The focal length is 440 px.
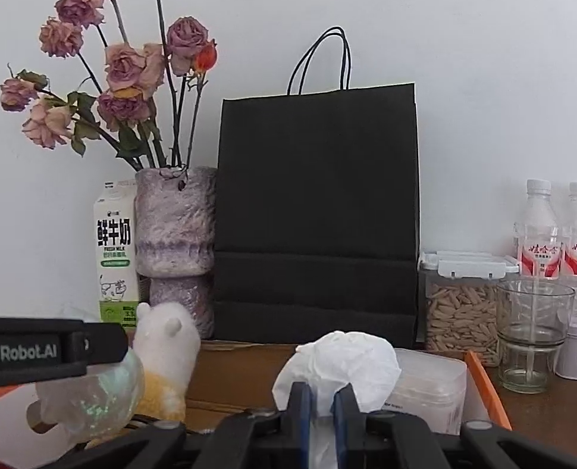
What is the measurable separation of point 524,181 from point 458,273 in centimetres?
18.8

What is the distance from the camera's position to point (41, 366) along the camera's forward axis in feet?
0.38

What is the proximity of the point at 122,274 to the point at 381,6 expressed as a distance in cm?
54.8

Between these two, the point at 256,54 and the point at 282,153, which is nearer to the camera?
the point at 282,153

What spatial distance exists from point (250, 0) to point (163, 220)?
37.7cm

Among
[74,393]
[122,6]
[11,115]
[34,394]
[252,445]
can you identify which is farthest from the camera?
[11,115]

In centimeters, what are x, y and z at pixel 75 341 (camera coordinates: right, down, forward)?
(-7.0, 3.3, 12.9)

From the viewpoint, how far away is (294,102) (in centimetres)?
52.8

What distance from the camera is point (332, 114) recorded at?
50.7 cm

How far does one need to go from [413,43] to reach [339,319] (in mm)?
392

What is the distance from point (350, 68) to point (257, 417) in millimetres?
581

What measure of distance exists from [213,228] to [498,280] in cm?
36.8

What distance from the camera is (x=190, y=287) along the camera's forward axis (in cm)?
59.1

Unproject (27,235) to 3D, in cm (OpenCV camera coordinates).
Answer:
(-56.5, -1.3, 83.7)

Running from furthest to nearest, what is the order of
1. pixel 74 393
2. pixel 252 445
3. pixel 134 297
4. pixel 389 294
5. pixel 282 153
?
pixel 134 297 > pixel 282 153 > pixel 389 294 > pixel 74 393 > pixel 252 445

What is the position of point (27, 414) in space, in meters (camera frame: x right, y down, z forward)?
(-0.193, 0.123, 0.261)

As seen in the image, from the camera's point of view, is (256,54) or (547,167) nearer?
(547,167)

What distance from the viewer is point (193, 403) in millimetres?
381

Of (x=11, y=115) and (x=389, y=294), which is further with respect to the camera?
(x=11, y=115)

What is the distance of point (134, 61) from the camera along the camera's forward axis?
0.47 m

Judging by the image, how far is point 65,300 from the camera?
80.6 centimetres

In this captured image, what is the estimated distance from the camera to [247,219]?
54.3 centimetres

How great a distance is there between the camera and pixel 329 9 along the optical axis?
60.1cm
